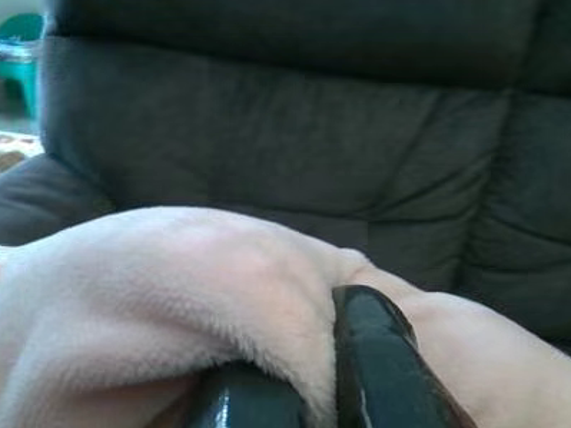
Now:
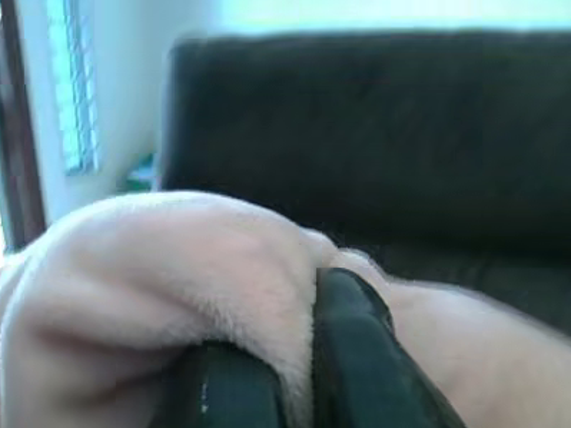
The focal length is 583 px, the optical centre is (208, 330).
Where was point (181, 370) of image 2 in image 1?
on the gripper
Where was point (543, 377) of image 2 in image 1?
moved
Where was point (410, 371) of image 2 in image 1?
on the gripper
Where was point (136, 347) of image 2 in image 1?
moved
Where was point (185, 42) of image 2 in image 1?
out of view
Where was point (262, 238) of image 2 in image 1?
on the gripper
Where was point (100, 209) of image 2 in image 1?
on the gripper
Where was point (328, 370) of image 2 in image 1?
on the gripper
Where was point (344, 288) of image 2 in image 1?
on the gripper
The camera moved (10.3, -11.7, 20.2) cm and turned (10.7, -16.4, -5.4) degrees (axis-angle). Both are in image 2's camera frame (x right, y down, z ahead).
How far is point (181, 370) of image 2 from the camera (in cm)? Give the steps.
In image 1: it moves with the camera, so can't triangulate
Depth by eye ~ 6.9 cm
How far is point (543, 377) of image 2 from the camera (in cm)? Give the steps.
In image 1: it moved, so can't triangulate
Depth by eye ~ 8.2 cm
